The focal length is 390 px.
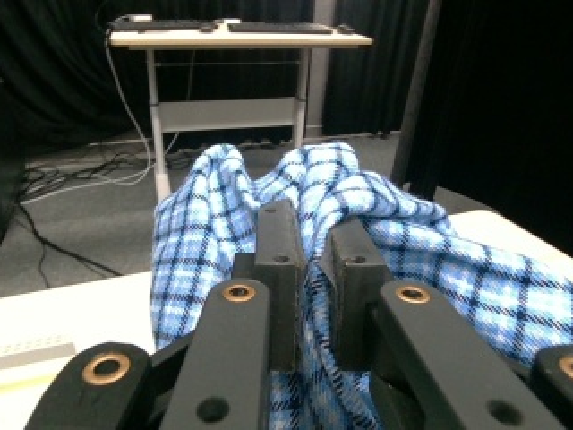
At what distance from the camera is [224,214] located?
128 millimetres

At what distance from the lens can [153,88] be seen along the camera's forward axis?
5.857 ft

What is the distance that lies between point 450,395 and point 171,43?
4.995ft

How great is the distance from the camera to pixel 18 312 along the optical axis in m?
0.382

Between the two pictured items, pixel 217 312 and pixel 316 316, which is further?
pixel 316 316

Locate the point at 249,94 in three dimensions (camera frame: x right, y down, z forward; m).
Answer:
(-0.199, -0.648, 2.076)

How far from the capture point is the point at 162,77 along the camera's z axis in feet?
6.187

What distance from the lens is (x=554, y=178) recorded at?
114.0 centimetres

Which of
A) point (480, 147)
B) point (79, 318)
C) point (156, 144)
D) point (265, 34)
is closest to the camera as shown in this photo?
point (79, 318)

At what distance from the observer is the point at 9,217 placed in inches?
61.75

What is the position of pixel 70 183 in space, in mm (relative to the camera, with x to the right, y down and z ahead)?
(-1116, -162, 1955)

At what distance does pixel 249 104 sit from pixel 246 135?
0.440 metres

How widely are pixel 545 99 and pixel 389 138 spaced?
5.575ft

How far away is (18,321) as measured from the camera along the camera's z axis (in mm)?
371

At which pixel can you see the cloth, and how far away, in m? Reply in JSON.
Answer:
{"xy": [444, 260], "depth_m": 0.103}

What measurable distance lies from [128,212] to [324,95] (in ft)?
4.845

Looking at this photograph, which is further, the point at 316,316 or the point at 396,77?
the point at 396,77

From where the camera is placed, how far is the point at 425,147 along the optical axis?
4.674 ft
